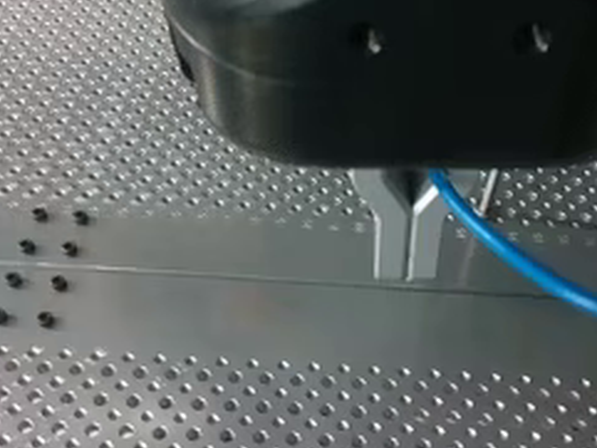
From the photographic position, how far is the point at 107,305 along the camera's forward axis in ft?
1.719

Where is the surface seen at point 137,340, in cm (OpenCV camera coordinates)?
(-10.6, 7.7, 50.6)

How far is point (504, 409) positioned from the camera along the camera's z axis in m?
0.474

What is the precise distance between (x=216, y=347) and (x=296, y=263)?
0.088 m

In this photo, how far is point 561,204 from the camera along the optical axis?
595 mm

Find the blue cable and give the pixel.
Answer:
(563, 298)

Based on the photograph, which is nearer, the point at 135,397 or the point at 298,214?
the point at 135,397

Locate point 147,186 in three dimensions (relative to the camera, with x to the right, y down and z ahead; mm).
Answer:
(-118, -29, 599)

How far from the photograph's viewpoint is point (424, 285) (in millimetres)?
539

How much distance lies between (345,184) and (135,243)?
16.9 centimetres

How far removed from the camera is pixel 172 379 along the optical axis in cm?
48.7

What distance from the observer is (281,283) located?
1.768 feet

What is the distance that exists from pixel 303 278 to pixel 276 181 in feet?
0.325

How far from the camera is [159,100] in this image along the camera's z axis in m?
0.667

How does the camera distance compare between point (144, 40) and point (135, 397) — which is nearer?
point (135, 397)

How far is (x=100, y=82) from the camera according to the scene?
680 millimetres

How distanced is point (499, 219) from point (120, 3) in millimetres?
435

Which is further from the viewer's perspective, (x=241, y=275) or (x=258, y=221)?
(x=258, y=221)
